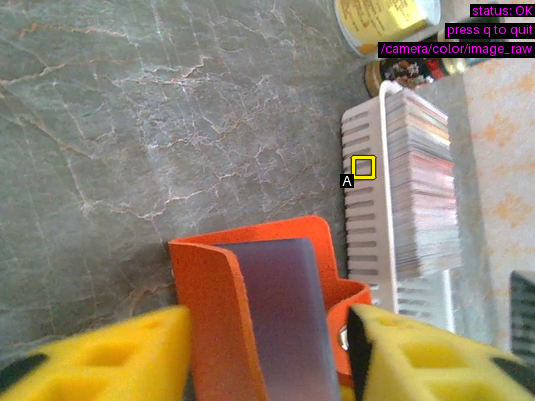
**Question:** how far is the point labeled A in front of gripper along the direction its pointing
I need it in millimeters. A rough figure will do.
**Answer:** 160 millimeters

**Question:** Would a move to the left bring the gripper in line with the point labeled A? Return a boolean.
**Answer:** false

